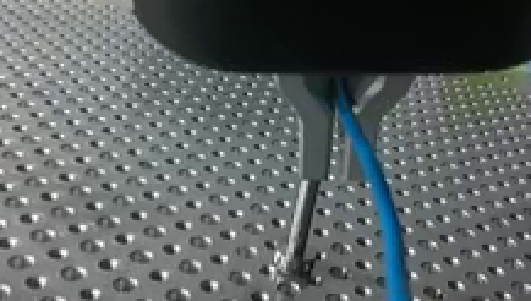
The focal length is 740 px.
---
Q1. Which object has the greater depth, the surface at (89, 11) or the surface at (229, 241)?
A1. the surface at (89, 11)

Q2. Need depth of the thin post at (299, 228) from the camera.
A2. 11.8 inches

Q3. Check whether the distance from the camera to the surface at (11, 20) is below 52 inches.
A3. yes

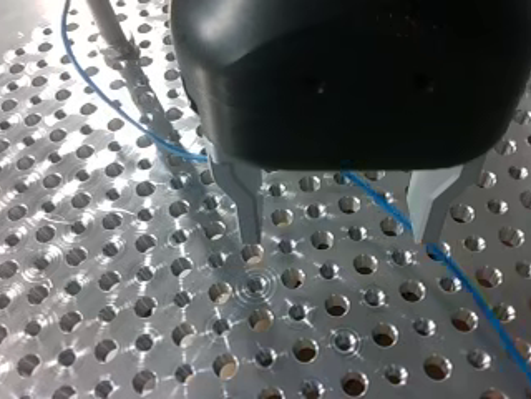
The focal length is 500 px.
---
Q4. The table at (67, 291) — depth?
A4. 8.1 inches

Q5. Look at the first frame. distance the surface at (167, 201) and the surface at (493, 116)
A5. 11.5 inches

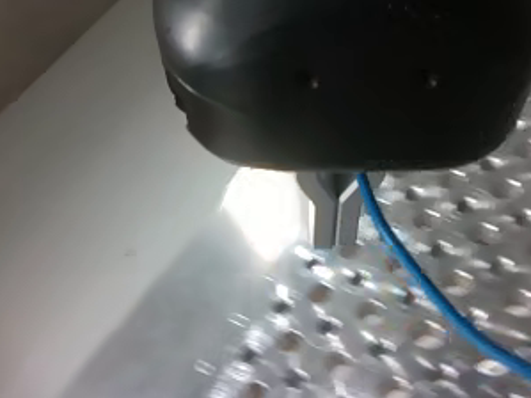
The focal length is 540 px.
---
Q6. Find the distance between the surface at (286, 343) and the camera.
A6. 7.1 inches

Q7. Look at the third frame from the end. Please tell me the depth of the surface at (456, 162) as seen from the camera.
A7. 17.4 inches

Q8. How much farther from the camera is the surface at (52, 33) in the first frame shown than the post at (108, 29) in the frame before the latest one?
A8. 10.3 inches

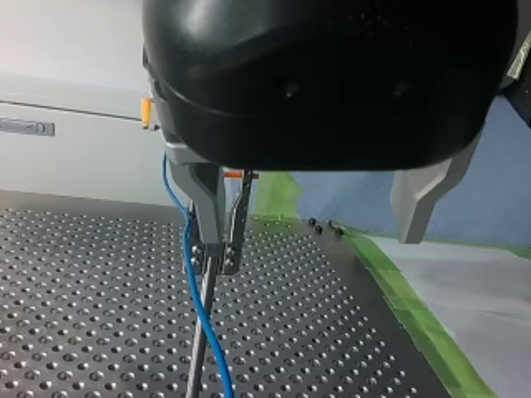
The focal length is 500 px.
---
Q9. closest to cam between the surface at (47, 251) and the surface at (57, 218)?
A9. the surface at (47, 251)

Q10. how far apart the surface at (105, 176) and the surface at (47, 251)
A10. 24.3 inches

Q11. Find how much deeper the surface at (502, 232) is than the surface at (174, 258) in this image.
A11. 13.6 inches

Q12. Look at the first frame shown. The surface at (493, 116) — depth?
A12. 21.1 inches

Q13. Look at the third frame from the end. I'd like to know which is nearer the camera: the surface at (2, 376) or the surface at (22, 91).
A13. the surface at (2, 376)

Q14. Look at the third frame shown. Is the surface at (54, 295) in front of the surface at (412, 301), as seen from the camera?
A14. no

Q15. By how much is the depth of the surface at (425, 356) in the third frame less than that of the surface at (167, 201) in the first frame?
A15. 7.1 inches

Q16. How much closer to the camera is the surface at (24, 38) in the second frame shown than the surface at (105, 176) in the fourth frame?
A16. 31.3 inches

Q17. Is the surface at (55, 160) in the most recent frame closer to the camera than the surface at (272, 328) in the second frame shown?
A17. no

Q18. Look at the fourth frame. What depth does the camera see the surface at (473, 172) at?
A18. 39.0 inches

